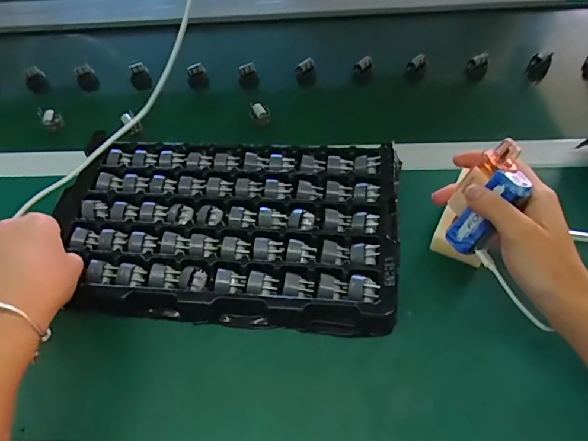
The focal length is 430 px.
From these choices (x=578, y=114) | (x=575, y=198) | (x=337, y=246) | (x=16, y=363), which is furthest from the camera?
(x=578, y=114)

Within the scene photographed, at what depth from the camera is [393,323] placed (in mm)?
404

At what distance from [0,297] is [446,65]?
1.127 m

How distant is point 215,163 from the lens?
1.651 ft

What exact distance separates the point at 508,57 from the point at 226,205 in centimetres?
80.1

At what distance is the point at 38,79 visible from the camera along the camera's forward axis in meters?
0.675

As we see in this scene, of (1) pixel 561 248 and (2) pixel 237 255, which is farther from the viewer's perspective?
(2) pixel 237 255

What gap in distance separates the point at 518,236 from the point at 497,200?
31 millimetres

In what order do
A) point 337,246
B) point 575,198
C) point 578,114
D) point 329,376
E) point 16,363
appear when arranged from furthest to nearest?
point 578,114, point 575,198, point 337,246, point 329,376, point 16,363

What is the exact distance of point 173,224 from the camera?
17.85 inches

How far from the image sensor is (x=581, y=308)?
309 mm

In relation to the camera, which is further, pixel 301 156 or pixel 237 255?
pixel 301 156

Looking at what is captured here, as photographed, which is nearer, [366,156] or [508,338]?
[508,338]

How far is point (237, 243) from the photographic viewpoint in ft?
1.446

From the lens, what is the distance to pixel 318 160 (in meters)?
0.495

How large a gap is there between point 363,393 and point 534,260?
176 millimetres

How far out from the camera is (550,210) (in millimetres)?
333

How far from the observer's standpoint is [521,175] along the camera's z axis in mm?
346

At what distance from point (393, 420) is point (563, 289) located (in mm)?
170

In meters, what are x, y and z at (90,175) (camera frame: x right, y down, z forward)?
(-0.230, -0.050, 0.495)

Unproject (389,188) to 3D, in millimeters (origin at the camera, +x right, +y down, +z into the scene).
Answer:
(99, -33, 450)

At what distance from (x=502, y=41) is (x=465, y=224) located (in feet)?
2.463

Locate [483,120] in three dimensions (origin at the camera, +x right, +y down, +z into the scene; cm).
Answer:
(41.1, -21.7, 93.7)
